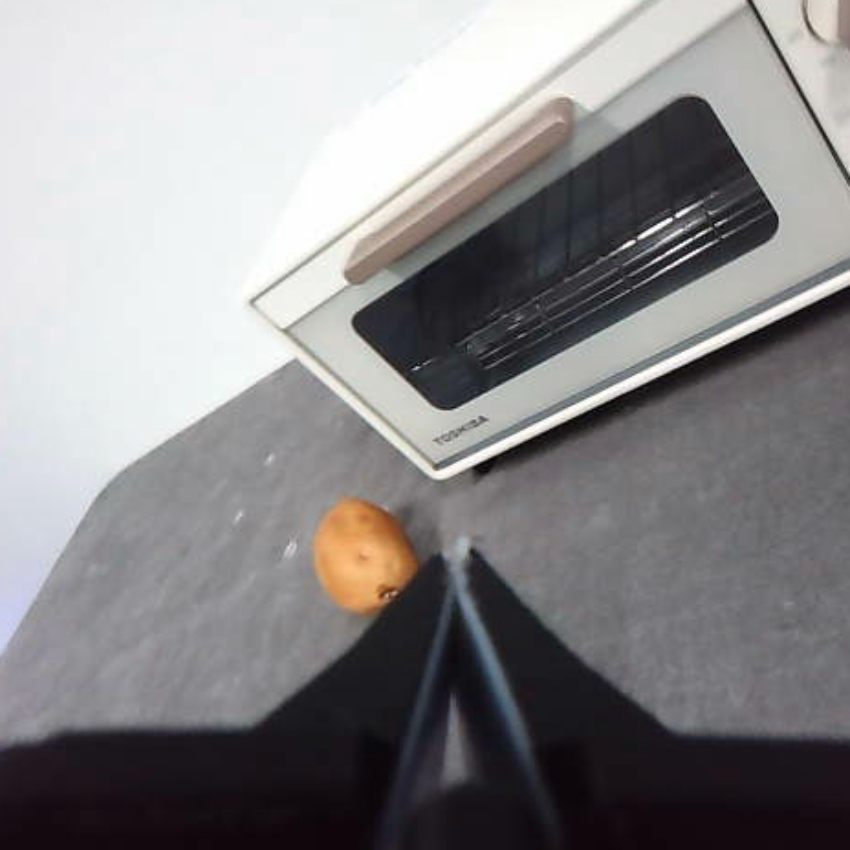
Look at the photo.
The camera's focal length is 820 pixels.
**Where's the orange-brown potato @ column 365, row 554 relative to the claw, left or right?
[a] right [b] left**
[b] left

**What is the depth gap between the gripper fingertips and the orange-brown potato @ column 365, row 554, along the approach direction only?
[a] 19.1 centimeters [b] 11.1 centimeters [c] 6.5 centimeters [d] 32.8 centimeters**
[d] 32.8 centimeters

